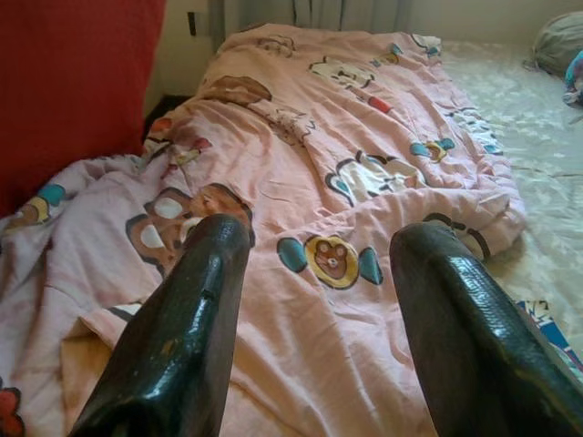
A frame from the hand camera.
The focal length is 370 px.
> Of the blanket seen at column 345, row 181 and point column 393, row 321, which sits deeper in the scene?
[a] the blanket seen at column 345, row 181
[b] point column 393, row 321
[a] the blanket seen at column 345, row 181
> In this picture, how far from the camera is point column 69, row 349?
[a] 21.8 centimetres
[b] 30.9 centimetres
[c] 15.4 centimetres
[b] 30.9 centimetres
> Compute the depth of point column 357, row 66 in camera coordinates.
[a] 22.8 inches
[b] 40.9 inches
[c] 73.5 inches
[b] 40.9 inches
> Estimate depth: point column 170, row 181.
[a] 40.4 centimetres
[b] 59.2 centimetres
[b] 59.2 centimetres
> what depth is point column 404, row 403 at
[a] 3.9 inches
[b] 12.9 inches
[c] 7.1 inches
[b] 12.9 inches
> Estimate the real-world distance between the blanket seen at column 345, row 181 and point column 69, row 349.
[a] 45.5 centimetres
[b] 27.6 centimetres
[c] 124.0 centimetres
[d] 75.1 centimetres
[a] 45.5 centimetres
